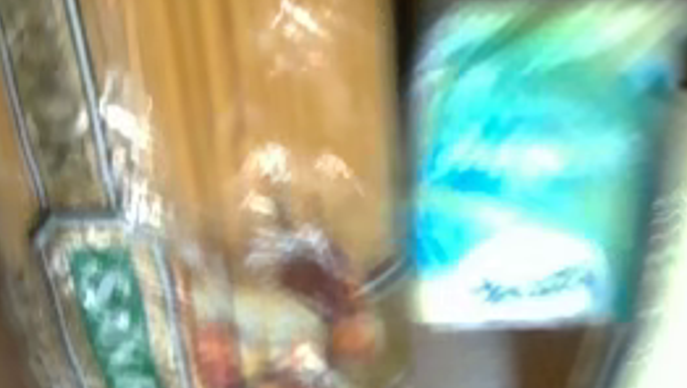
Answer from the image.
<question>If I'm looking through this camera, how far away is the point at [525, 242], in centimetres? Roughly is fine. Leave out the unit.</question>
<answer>18</answer>
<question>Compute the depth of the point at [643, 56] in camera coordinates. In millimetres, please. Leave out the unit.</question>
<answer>167</answer>
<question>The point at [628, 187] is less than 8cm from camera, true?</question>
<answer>no</answer>
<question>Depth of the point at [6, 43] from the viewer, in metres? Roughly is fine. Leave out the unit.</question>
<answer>0.14</answer>
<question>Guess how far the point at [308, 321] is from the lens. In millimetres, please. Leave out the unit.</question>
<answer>164</answer>
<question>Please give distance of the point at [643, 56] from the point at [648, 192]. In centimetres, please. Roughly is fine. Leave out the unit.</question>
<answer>3</answer>
